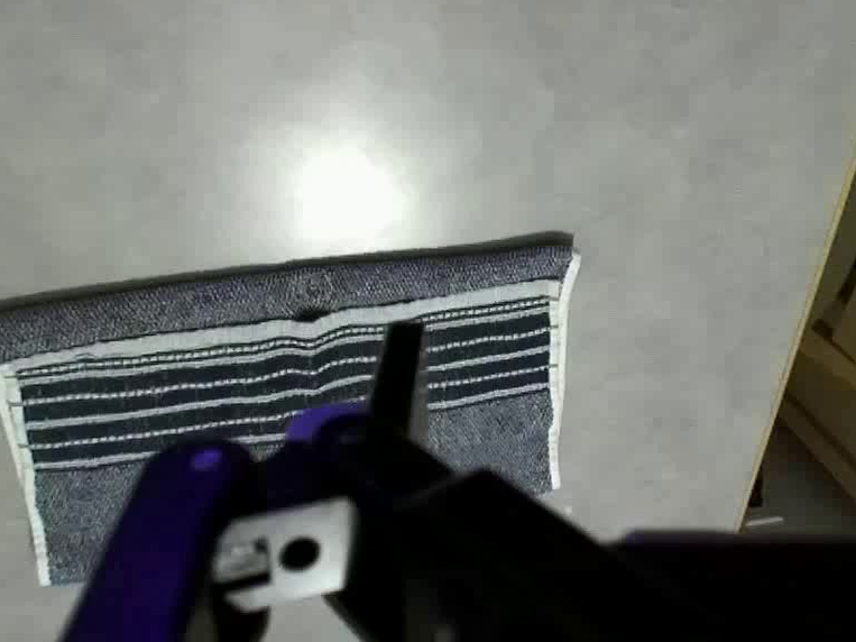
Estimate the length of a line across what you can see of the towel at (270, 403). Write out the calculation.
Actual span ≈ 40.6 cm
Edges: (12, 446), (561, 355)
Span in pixels = √((561 - 12)² + (446 - 355)²) = 556 px
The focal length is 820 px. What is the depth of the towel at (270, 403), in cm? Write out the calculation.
Depth = focal length · actual span / span in pixels = 820 · 40.6 / 556 = 59.9 cm
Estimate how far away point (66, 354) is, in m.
0.549
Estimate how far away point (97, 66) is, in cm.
48.5
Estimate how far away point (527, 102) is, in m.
0.578
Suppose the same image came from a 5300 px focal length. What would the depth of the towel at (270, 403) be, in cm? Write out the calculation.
Depth = focal length · actual span / span in pixels = 5300 · 40.6 / 556 = 387.0 cm
